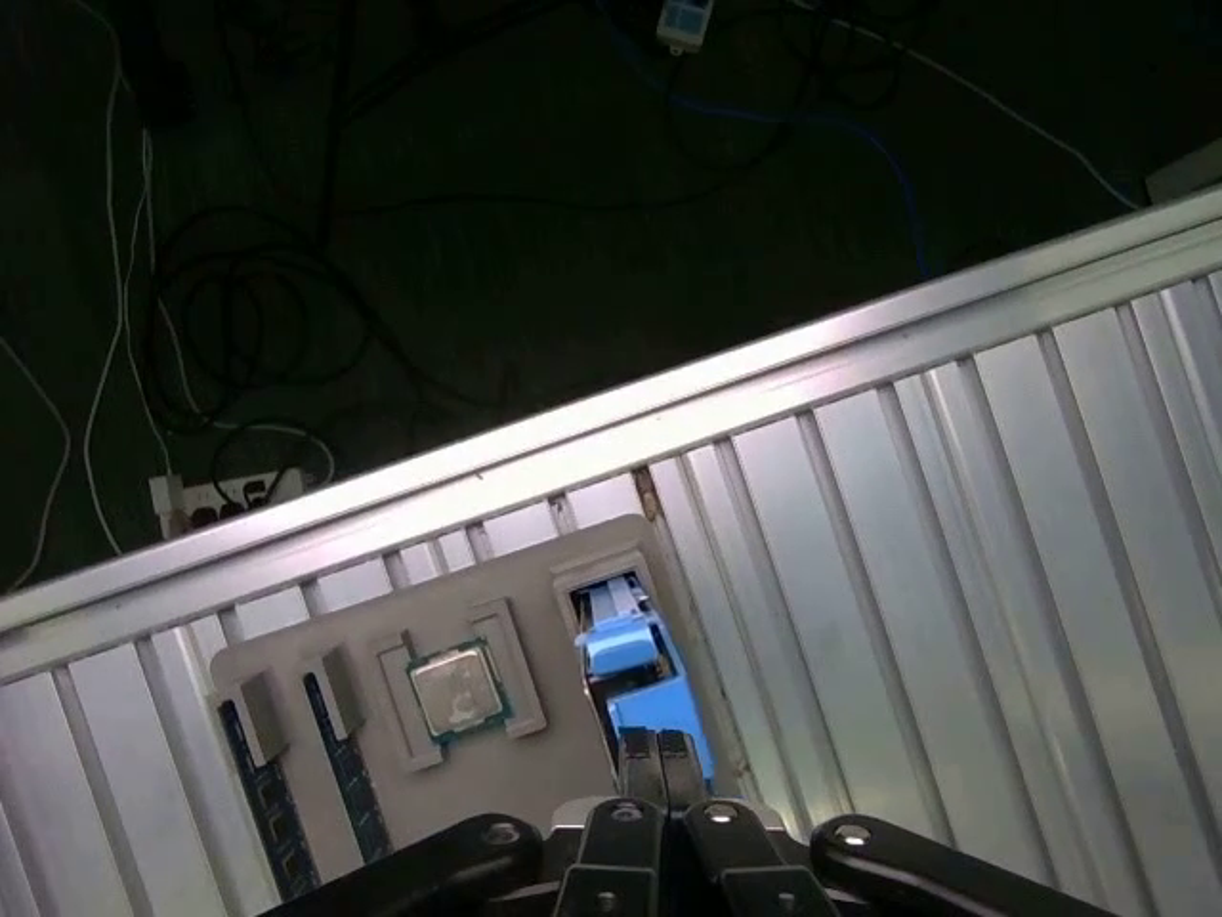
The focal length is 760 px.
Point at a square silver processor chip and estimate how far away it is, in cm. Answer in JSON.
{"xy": [455, 688], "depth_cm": 32.3}
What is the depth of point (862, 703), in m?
0.35
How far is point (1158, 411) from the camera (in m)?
0.35
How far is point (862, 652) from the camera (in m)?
0.35
